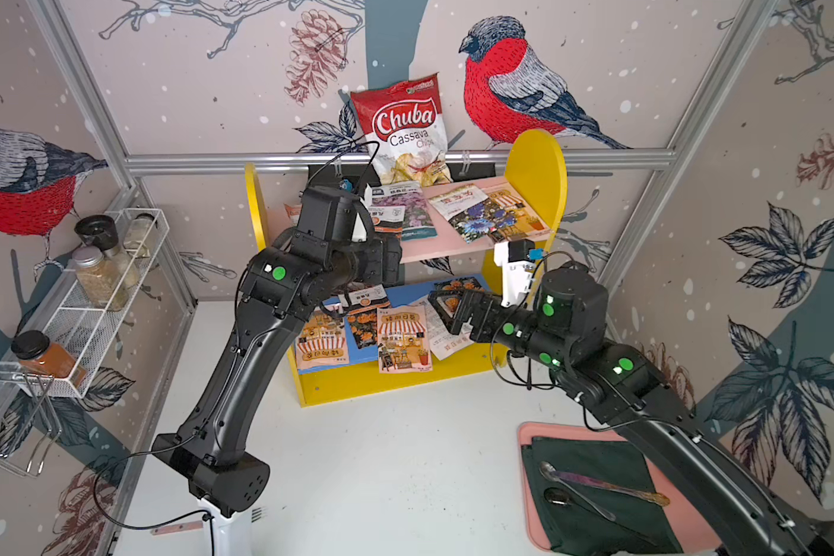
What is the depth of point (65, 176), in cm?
81.0
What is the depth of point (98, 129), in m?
0.872
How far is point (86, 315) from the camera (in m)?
0.777
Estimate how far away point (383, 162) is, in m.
0.878
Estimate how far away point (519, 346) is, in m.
0.562
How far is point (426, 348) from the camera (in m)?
0.934
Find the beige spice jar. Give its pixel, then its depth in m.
(100, 285), 0.734 m
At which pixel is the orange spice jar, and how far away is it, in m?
(60, 363), 0.642 m
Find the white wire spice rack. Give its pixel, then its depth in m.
(59, 350), 0.640 m
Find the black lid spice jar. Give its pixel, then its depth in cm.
(100, 231), 74.1 cm
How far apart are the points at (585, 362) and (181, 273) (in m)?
1.067
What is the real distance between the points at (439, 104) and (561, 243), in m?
0.539
